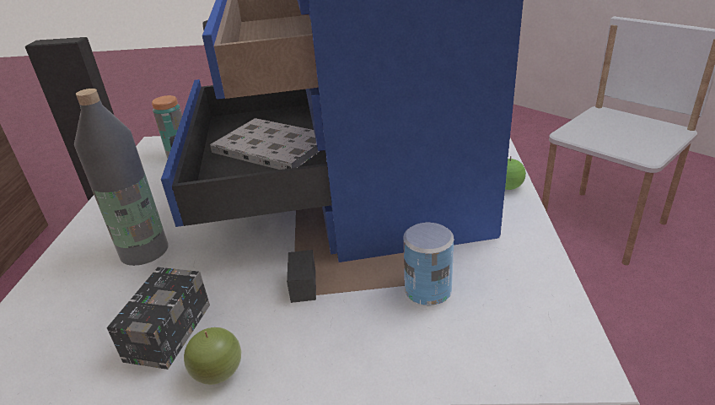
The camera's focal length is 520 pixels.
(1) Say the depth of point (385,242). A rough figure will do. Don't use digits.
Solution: eight hundred ninety-seven millimetres
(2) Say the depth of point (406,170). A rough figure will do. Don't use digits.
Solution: eight hundred twenty-seven millimetres
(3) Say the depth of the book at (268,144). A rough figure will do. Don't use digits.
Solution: one thousand nineteen millimetres
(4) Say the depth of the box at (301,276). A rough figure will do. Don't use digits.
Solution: eight hundred eleven millimetres
